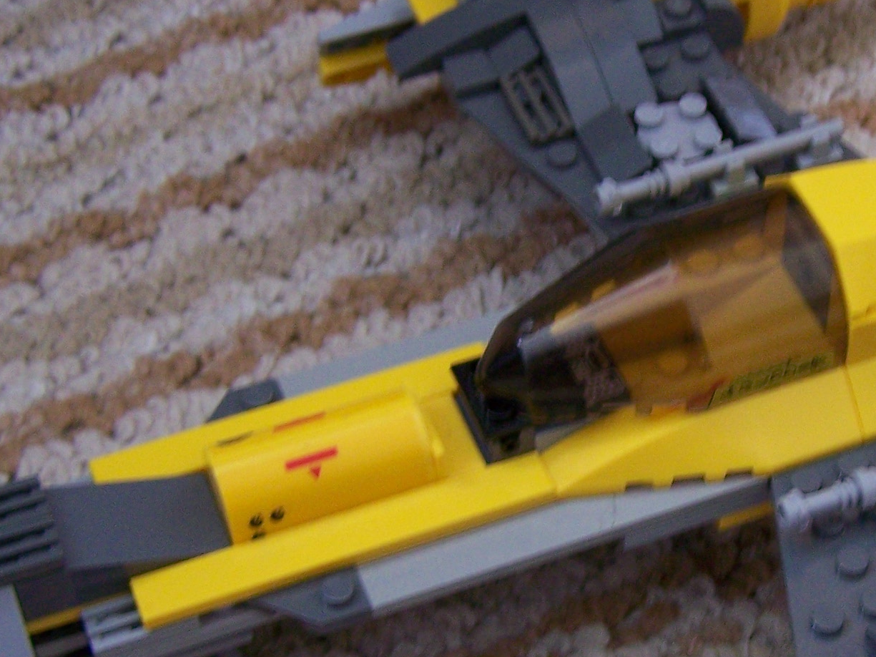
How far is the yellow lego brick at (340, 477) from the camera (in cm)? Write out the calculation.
Edges: (220, 498), (433, 431)
Physical size ≈ 3.4 cm
Apparent size = √((433 − 220)² + (498 − 431)²) = 223 px
Focal length ≈ 2220 px
Depth = focal length × physical size / apparent size = 2220 × 3.4 / 223 = 33.8 cm
